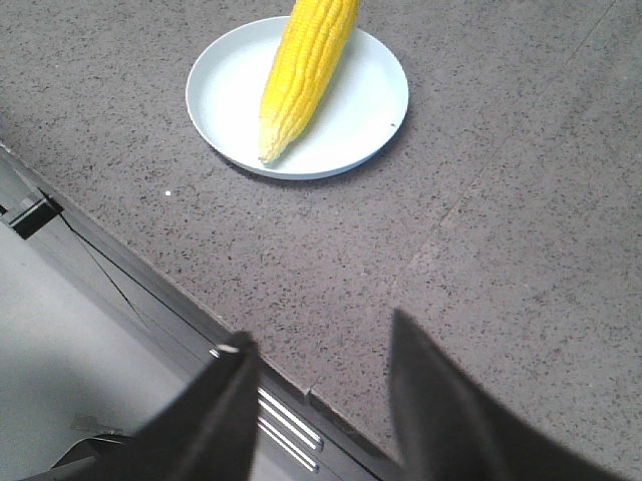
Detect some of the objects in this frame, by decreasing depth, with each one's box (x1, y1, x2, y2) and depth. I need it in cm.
- white plate: [186, 17, 408, 179]; 42.7 cm
- yellow corn cob: [259, 0, 359, 164]; 39.3 cm

